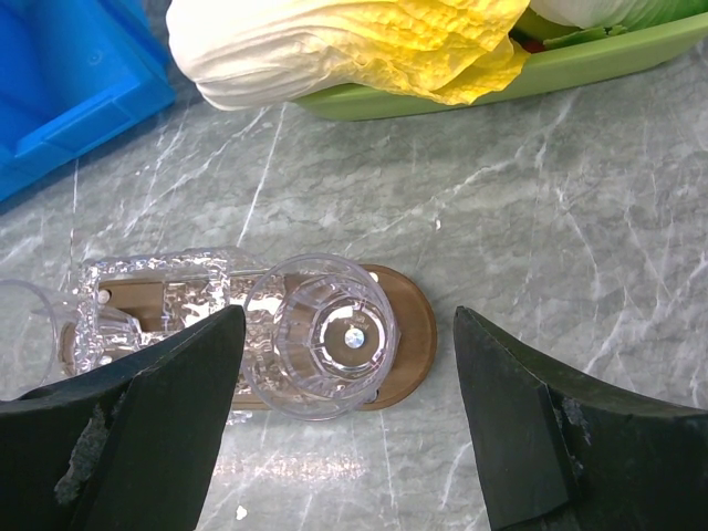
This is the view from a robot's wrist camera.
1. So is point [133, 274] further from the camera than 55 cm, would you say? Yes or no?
no
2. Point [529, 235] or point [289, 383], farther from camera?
point [529, 235]
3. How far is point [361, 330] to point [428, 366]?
about 5.1 cm
